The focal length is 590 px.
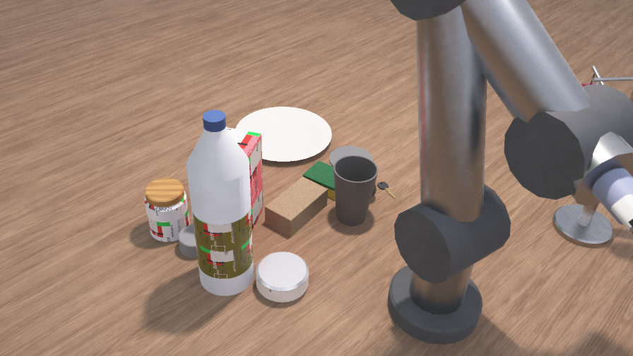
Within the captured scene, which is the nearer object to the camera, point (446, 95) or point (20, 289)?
point (446, 95)

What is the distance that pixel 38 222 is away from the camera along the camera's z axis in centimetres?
105.8

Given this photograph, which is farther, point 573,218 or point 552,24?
point 552,24

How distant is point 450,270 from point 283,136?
0.613m

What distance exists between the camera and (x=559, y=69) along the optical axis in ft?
2.191

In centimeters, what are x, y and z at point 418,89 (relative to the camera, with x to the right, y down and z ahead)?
(12.8, -11.1, 74.1)

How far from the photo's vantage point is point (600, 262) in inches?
40.76

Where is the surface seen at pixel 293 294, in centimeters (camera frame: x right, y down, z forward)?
(-3.6, 18.4, 92.8)

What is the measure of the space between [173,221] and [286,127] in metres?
0.410

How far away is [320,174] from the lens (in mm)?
1154

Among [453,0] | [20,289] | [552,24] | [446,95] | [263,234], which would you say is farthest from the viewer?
[552,24]

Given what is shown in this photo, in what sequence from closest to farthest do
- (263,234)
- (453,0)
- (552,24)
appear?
(453,0) < (263,234) < (552,24)

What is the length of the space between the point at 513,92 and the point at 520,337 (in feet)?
1.365

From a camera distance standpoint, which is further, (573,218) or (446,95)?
(573,218)

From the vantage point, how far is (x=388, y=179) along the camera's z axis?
47.04 inches

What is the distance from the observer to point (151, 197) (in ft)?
3.206

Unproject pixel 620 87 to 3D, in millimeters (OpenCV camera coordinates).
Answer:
(790, -236, 1536)

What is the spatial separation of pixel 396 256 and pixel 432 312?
6.23 inches

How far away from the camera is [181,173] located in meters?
1.185

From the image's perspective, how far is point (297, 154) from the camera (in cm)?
123.3

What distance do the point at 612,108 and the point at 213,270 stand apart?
1.948 ft

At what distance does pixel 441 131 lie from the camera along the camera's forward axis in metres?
0.727

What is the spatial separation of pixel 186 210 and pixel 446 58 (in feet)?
1.764
